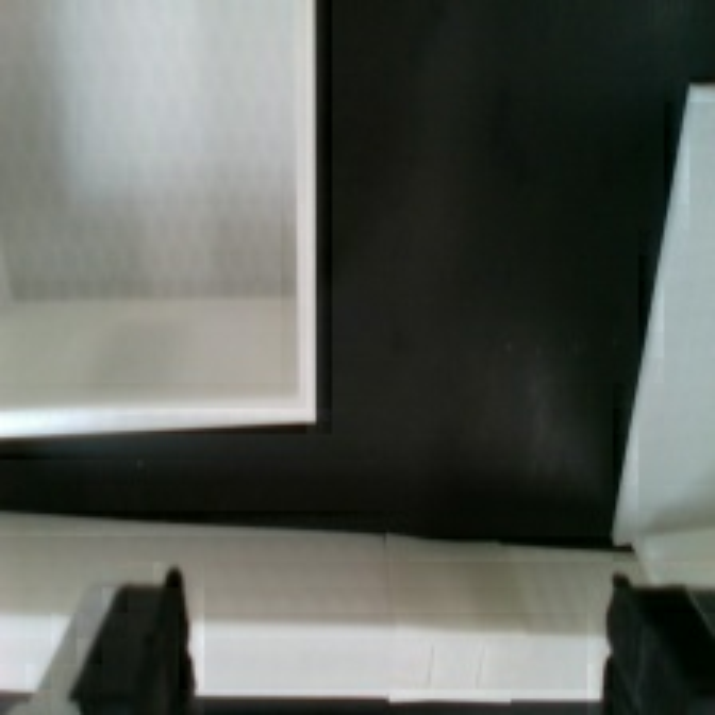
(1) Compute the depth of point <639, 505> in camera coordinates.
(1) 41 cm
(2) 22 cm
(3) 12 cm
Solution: (2) 22 cm
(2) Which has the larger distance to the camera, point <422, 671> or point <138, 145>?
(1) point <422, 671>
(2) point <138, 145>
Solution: (1) point <422, 671>
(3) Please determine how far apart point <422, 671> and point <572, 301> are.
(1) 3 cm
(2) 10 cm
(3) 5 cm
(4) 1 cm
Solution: (2) 10 cm
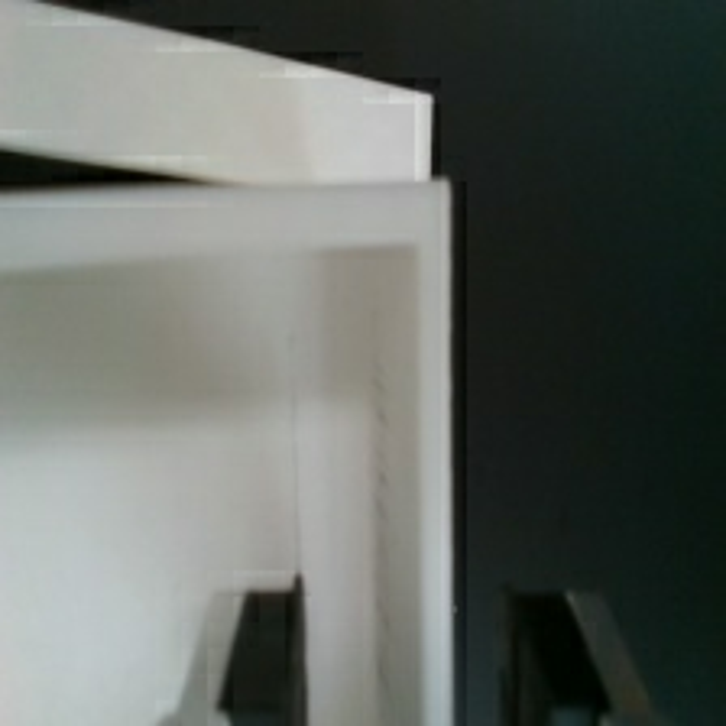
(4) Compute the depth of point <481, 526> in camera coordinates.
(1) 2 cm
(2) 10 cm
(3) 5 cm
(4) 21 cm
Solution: (4) 21 cm
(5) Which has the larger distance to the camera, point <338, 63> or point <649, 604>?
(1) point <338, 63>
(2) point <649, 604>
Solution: (2) point <649, 604>
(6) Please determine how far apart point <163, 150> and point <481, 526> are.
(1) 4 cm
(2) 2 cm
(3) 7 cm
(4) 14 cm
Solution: (4) 14 cm
